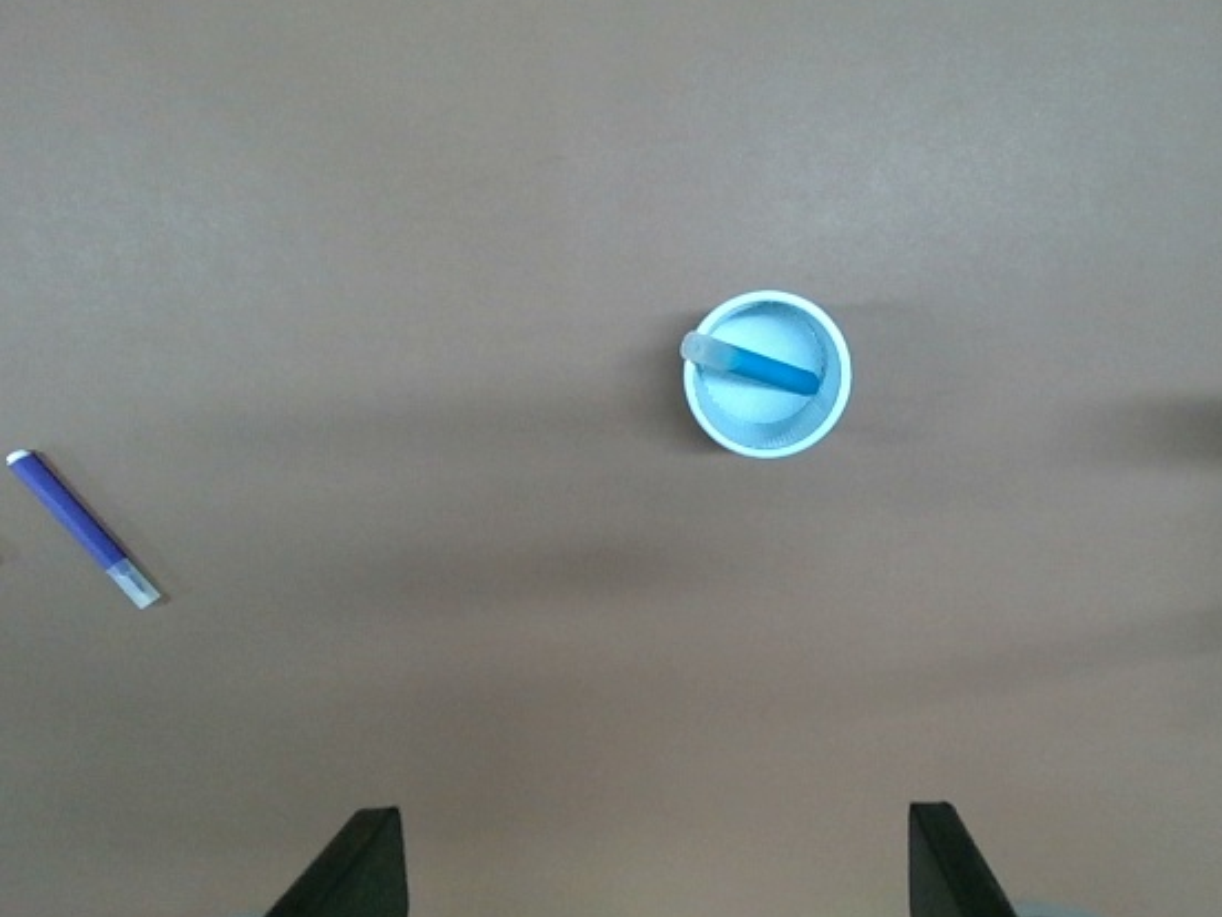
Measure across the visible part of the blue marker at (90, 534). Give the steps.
Physical size ≈ 13.0 cm
Endpoints: (15, 453), (152, 601)
Size in the image = sqrt((152 - 15)^2 + (601 - 453)^2) = 202 px
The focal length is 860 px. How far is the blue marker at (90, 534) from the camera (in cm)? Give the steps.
Distance = focal length * physical size / size in the image = 860 * 13.0 / 202 = 55.3 cm
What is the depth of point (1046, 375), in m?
0.55
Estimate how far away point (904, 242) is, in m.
0.53
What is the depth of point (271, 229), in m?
0.54
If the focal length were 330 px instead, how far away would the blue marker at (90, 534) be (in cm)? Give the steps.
Distance = focal length * physical size / size in the image = 330 * 13.0 / 202 = 21.2 cm
